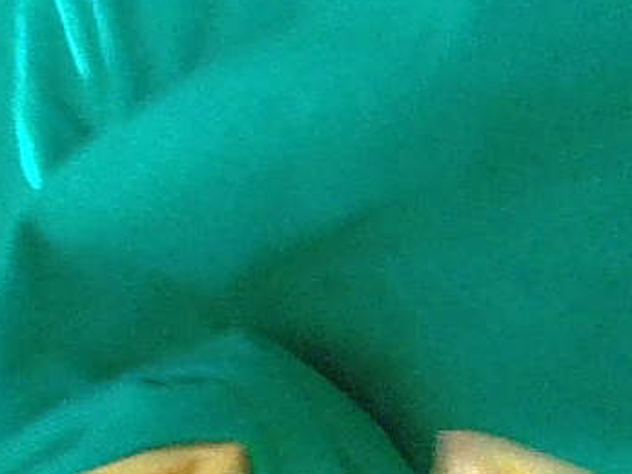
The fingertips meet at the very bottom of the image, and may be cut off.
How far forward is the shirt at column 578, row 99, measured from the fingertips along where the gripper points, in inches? 1.4 inches
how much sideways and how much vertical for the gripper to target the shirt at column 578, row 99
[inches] 1.4 inches to the right, then 1.5 inches up
